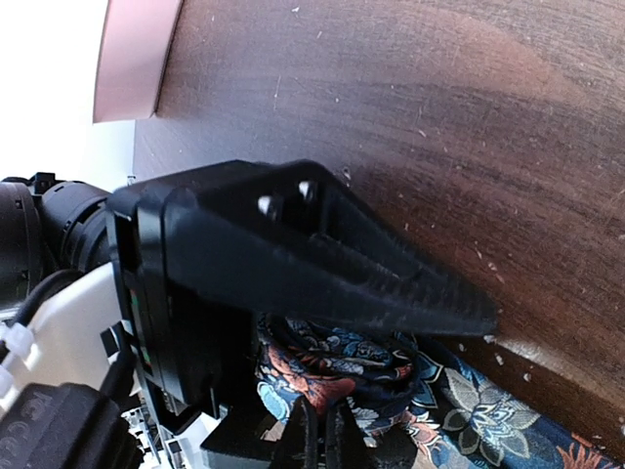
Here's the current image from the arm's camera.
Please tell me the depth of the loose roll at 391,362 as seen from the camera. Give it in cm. 8.9 centimetres
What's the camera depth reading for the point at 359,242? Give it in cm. 9.9 centimetres
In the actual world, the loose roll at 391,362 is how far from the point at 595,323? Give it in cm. 5.7 centimetres
